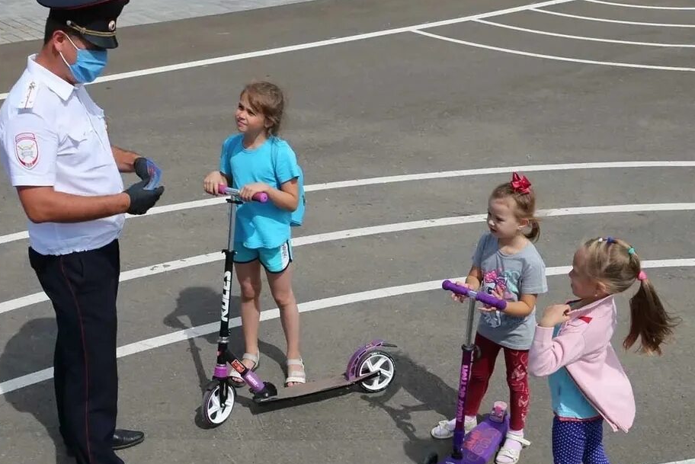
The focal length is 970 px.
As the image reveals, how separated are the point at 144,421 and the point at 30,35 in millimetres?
9823

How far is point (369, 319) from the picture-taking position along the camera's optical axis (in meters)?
6.37

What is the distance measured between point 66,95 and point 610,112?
7.70 metres

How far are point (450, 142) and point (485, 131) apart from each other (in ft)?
1.73

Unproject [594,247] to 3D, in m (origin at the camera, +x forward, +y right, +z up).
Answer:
(4.00, 1.01, -0.06)

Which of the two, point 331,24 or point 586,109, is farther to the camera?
point 331,24

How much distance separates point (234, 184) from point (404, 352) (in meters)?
1.61

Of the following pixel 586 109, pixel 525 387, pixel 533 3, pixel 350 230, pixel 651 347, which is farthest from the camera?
pixel 533 3

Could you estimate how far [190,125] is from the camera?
10.0 metres

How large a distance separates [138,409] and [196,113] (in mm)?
5481

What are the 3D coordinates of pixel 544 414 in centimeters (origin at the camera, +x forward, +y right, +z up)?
(541, 109, -101)

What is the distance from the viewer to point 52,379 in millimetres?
5653

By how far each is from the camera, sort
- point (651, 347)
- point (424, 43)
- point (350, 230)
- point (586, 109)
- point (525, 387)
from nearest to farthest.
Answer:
point (651, 347), point (525, 387), point (350, 230), point (586, 109), point (424, 43)

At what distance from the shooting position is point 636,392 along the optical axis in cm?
559

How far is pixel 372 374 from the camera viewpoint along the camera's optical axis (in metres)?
5.50

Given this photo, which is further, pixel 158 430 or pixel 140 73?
pixel 140 73

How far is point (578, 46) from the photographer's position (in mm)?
13418

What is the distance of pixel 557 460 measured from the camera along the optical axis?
4.22m

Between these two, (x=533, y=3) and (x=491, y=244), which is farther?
(x=533, y=3)

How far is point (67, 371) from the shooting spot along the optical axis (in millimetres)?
4405

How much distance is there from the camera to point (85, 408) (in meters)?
4.41

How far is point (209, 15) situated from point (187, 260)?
28.8ft

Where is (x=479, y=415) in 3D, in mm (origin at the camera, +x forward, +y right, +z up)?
(5332, 720, -1000)
